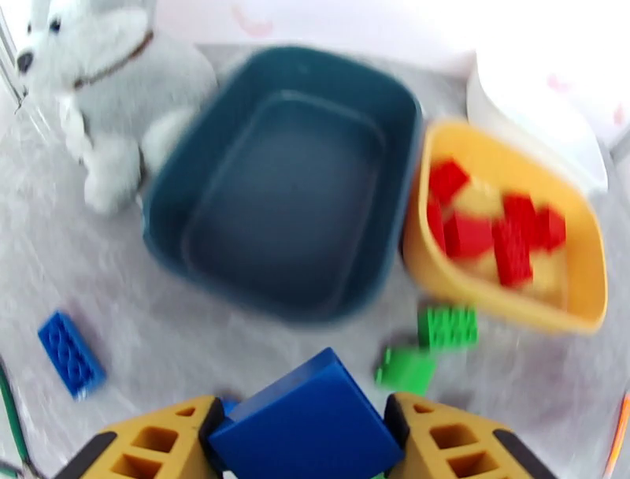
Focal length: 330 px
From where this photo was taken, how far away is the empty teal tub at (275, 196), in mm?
278 millimeters
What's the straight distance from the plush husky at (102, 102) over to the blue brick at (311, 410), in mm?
226 millimeters
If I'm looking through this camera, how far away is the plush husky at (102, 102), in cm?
17.8 centimeters
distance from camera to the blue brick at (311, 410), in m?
0.066 meters
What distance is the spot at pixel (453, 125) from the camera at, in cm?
26.2 centimeters
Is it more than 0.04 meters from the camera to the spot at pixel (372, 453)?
yep
